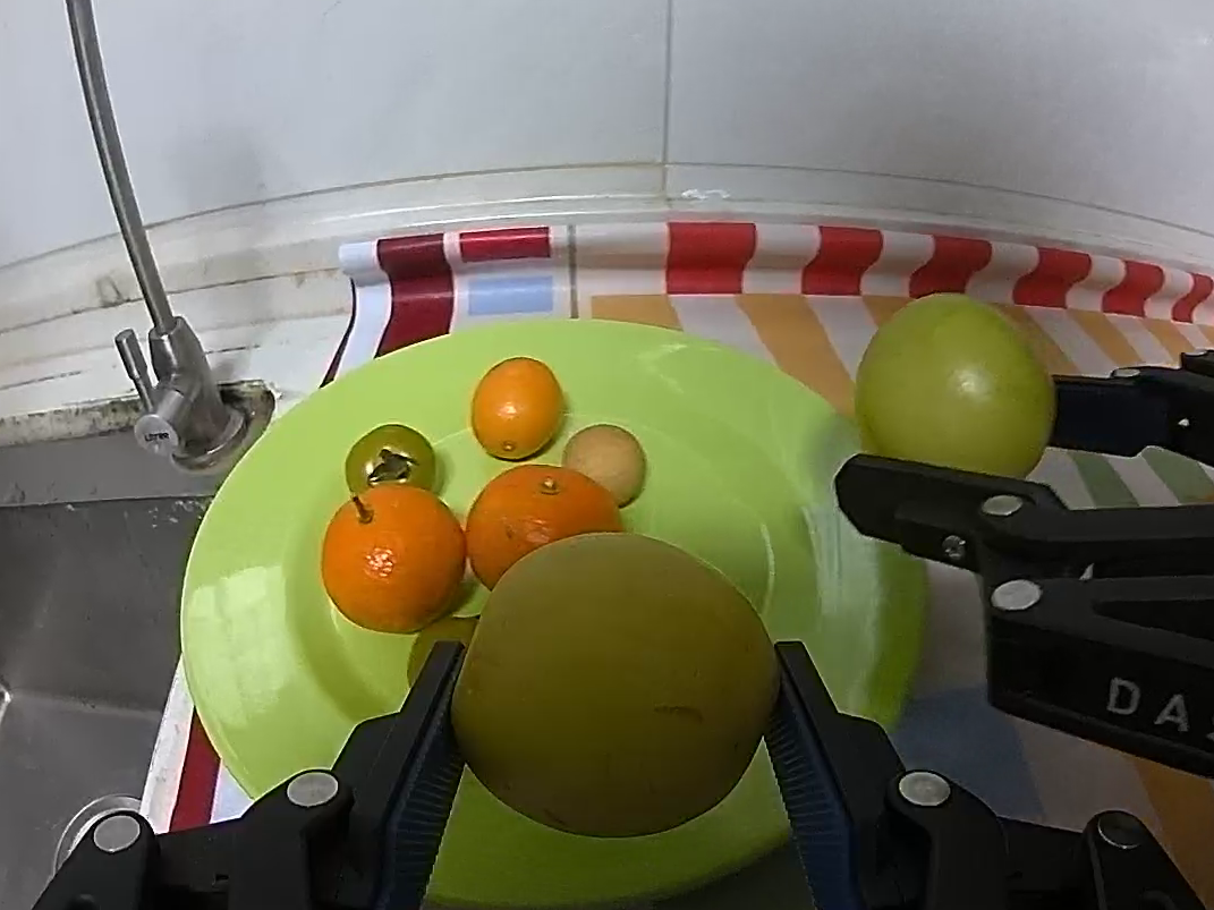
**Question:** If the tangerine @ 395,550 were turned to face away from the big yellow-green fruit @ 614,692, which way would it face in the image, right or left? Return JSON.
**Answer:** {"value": "left"}

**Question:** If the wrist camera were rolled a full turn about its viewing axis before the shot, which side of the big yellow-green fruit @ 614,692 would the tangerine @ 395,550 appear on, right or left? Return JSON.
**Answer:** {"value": "left"}

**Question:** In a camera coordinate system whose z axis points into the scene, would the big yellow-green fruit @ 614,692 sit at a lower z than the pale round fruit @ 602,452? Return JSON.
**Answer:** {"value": "yes"}

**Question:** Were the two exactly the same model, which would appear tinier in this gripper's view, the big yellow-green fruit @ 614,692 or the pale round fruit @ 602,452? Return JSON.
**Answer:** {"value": "the pale round fruit"}

